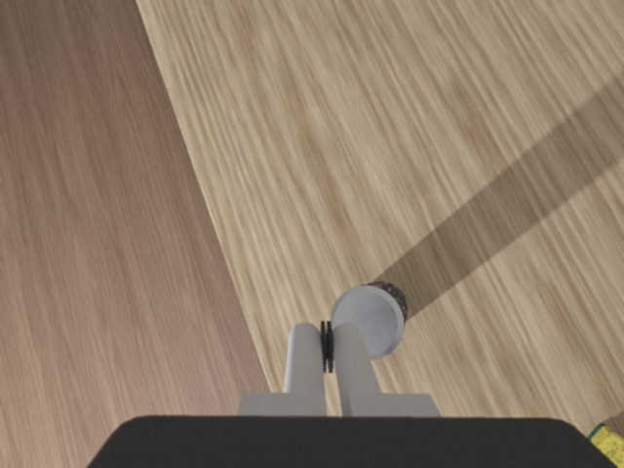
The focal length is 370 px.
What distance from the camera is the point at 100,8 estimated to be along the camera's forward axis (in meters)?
1.356

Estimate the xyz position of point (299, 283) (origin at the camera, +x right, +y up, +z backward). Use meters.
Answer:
(-0.014, -0.055, -0.419)

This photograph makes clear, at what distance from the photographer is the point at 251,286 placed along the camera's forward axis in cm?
43.5

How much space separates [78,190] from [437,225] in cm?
132.2

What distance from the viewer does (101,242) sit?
4.104 ft

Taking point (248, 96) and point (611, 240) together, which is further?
point (248, 96)

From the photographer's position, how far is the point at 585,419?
1.098 feet

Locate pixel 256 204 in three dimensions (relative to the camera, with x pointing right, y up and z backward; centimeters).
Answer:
(-6.5, 3.5, -44.3)

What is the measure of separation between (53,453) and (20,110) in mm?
1231

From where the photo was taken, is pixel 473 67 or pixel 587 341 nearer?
pixel 587 341

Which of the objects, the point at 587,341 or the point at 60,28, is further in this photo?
the point at 60,28

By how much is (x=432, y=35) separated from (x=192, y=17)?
312 mm

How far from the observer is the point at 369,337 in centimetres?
26.2

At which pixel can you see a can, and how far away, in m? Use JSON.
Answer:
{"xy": [373, 315], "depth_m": 0.263}

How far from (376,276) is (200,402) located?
92.3 cm

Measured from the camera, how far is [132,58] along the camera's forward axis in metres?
1.294

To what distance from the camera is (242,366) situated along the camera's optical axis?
107.3cm

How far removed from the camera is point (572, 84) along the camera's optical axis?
0.364 m
